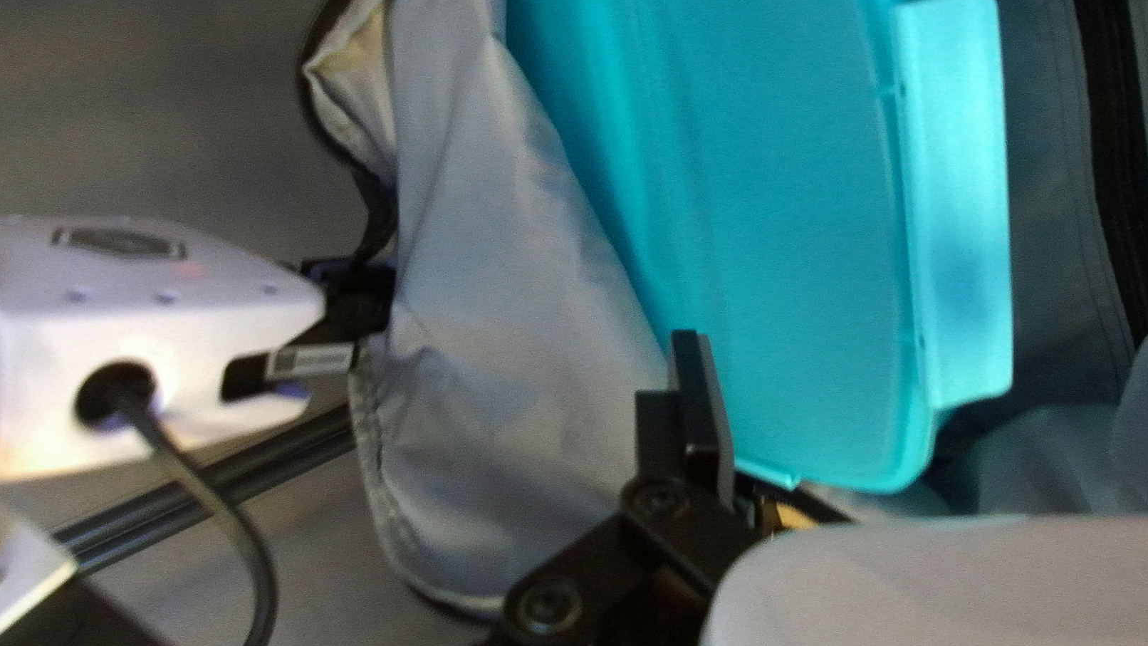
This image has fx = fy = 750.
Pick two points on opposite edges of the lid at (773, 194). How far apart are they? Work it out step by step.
Real size ≈ 13.1 cm
Edges: (591, 201), (1005, 187)
Size in the image = √((1005 - 591)² + (201 - 187)²) = 414 px
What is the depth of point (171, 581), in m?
0.732
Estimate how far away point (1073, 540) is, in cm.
7.7
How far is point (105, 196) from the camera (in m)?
0.648
